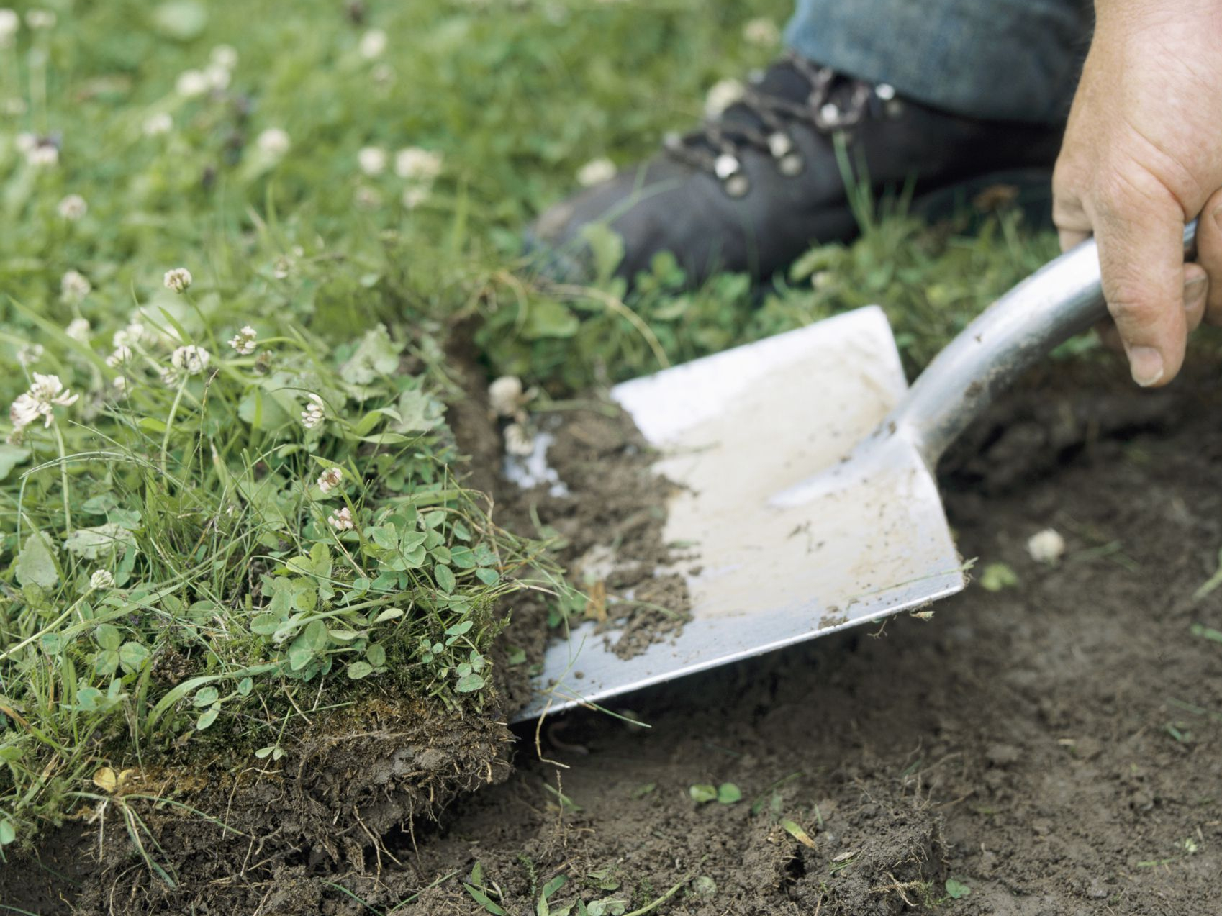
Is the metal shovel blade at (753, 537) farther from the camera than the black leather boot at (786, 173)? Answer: No
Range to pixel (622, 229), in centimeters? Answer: 64.8 cm
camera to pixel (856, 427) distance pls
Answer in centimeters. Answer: 57.4 cm
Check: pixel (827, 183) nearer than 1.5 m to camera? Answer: Yes
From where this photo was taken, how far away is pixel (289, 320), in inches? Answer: 21.4 in
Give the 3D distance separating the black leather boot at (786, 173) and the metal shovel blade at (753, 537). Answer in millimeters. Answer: 190 mm
